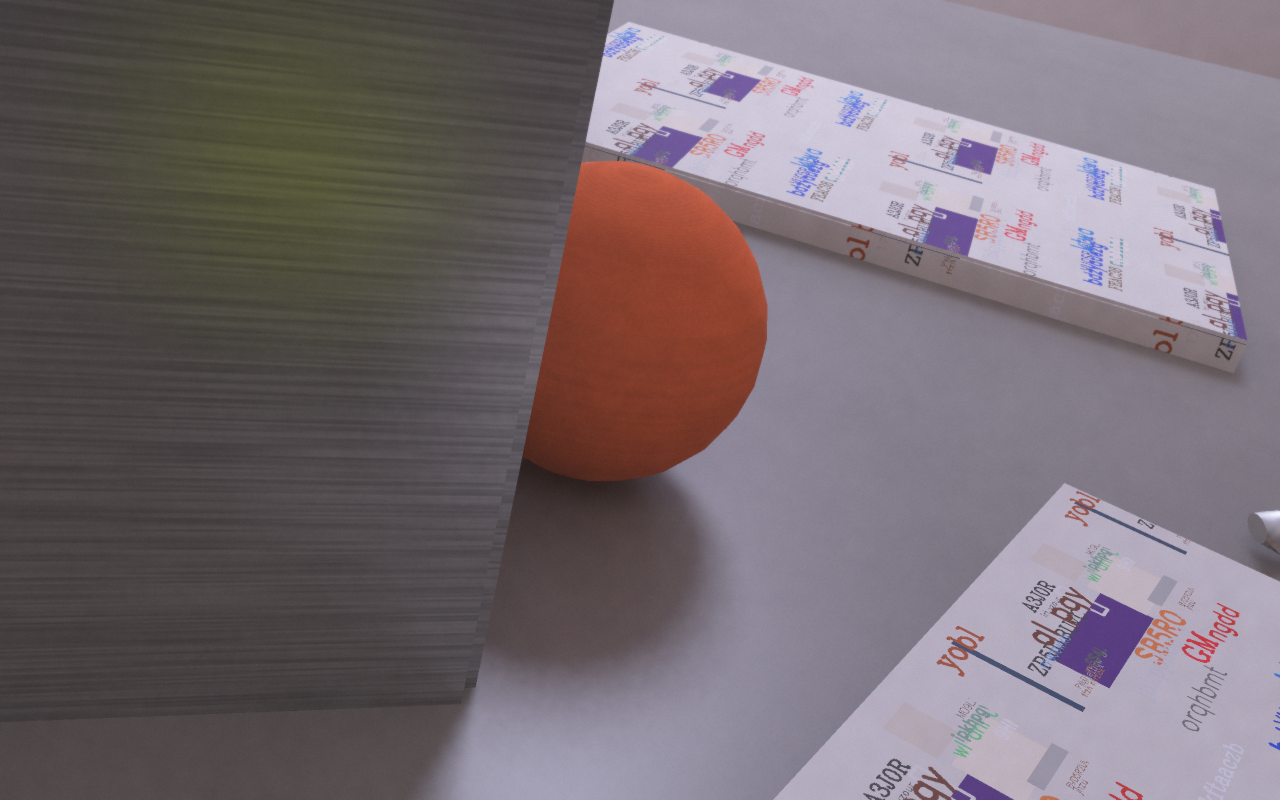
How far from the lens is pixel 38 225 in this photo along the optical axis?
0.525ft

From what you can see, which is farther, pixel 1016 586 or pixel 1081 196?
pixel 1081 196

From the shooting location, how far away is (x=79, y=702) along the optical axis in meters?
0.19

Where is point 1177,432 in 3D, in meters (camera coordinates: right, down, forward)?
(0.125, 0.008, 0.349)

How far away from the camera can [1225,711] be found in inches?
8.20

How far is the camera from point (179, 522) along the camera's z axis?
183mm

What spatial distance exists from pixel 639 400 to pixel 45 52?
0.377 ft

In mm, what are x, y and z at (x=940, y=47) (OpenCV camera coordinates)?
(134, -158, 670)

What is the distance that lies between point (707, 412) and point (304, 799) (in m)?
0.10

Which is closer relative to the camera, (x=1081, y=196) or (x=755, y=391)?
(x=755, y=391)

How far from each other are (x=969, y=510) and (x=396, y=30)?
17.2cm

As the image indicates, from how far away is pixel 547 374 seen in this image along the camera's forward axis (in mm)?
242

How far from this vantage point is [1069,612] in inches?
8.76

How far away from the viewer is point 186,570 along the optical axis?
18.7 centimetres

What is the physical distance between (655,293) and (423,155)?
77mm

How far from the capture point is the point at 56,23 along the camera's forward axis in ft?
0.49

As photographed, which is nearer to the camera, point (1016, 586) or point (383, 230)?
point (383, 230)

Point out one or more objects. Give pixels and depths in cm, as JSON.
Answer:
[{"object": "book", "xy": [926, 192], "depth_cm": 44.1}]
